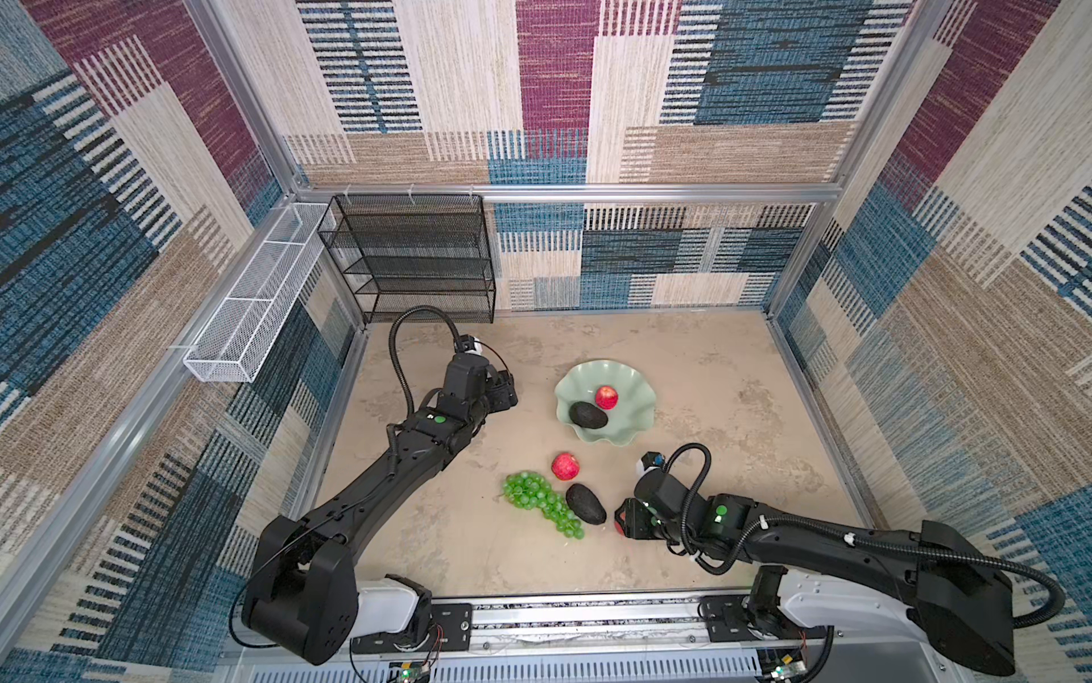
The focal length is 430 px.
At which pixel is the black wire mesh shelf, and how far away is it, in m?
(403, 258), 1.121 m
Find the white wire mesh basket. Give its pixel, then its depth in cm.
(231, 347), 71.3 cm
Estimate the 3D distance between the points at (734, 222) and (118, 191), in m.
1.142
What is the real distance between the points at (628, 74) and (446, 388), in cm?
65.8
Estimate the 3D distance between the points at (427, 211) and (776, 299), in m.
0.970
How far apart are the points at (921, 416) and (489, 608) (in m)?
0.851
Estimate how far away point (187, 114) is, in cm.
68.6
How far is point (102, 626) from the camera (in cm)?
54.4
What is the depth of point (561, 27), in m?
0.733
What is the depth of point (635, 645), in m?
0.734
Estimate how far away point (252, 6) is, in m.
0.712
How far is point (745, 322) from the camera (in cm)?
121.9
